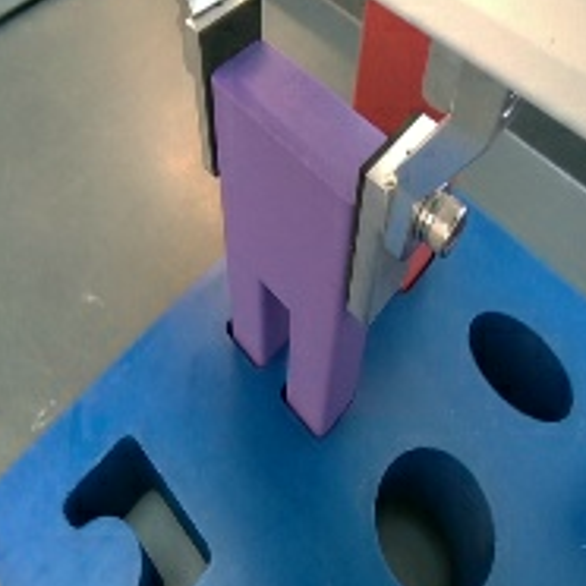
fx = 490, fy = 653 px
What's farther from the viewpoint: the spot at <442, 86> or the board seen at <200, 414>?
the board seen at <200, 414>
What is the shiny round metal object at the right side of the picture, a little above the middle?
A metal screw or bolt
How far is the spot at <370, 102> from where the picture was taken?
7.3 inches
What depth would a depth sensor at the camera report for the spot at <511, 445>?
7.5 inches
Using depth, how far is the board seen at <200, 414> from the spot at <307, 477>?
1.8 inches
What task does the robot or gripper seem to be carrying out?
It is fitting a two-legged purple block into matching holes in a blue board.
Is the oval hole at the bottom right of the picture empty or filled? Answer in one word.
Empty
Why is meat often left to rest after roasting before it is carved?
Resting helps the meat hold on to its juices when it is cut.
